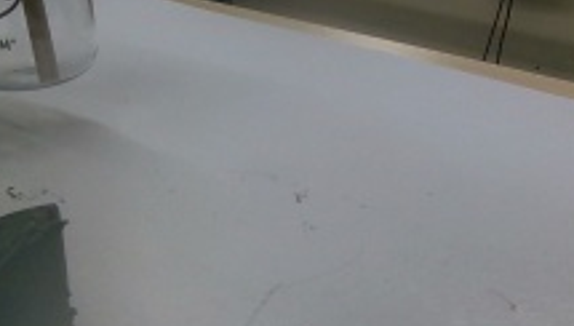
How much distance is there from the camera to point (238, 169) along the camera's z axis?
0.292 metres

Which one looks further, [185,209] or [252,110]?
[252,110]

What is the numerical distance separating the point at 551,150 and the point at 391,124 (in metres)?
0.089

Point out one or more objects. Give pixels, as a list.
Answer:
- clear glass jar [14, 17]

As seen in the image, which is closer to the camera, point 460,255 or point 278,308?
point 278,308

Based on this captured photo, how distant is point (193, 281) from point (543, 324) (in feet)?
0.415

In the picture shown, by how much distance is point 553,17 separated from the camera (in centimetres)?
140.3

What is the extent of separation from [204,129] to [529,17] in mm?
1309

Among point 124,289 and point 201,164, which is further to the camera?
point 201,164

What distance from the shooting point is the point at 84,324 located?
0.194m

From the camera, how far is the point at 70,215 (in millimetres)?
251

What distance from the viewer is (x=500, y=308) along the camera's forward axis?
0.685ft

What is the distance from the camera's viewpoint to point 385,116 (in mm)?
356

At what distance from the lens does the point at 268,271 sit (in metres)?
0.223

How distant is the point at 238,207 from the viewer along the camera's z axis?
0.860 feet

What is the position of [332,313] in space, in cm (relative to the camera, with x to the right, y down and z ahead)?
(1.6, 5.3, 20.3)

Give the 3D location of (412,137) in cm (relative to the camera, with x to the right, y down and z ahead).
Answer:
(7.1, -1.4, 33.3)

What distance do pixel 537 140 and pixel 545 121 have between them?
30 mm
